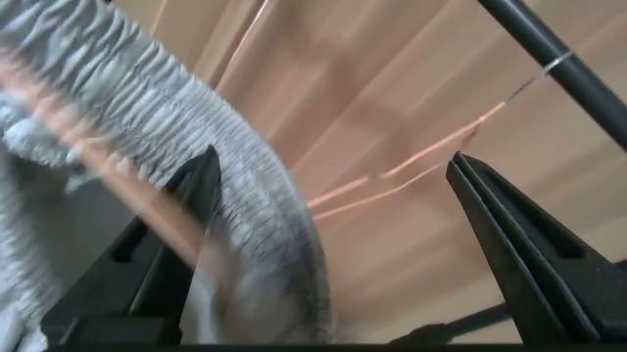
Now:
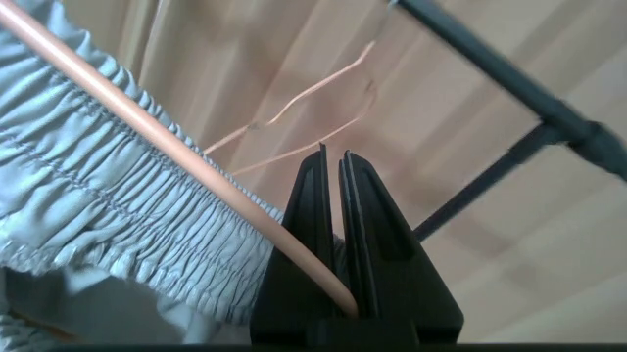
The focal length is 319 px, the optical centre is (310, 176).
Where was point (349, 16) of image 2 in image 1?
[448, 59]
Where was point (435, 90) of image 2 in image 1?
[523, 153]
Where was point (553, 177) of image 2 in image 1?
out of view
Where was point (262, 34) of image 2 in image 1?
[352, 59]
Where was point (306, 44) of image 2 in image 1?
[395, 78]
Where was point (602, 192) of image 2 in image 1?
out of view
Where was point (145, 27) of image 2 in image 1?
[237, 30]
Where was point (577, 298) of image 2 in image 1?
out of view
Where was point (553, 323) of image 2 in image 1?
out of view
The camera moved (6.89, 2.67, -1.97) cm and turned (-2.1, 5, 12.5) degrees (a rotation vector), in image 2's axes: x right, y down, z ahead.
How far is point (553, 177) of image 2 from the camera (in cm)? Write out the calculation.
Same point in image 1: out of view, so can't triangulate
Depth by eye ~ 65.1 cm
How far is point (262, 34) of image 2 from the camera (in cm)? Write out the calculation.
Same point in image 1: (352, 59)
Lens distortion: small
Corrected for the turn = (352, 59) rotated by (2.1, -5, -12.5) degrees = (297, 43)
Disparity in x = 297 - 262 = 35 px
Pixels from centre = 297 - 310 = -13 px
Depth = (focal length * move right - pixels from centre * move ahead) / disparity = (319 * 6.89 - (-13) * (-1.97)) / 35 = (2197.91 - 25.61) / 35 = 2172.3 / 35 = 62.1 cm
